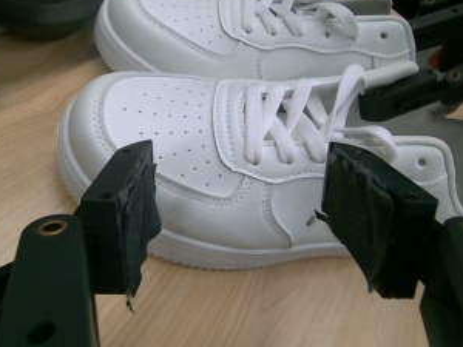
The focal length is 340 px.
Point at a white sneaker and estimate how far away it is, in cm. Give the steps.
Position in the image: (181, 26)
Endpoints: (98, 22), (412, 39)
Span in the image = √((412 - 98)² + (39 - 22)²) = 314 px
Actual span ≈ 19.8 cm
Depth = focal length × actual span / span in the image = 340 × 19.8 / 314 = 21.4 cm
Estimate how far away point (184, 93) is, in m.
0.176
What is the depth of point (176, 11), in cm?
21.2
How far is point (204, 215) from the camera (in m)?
0.164
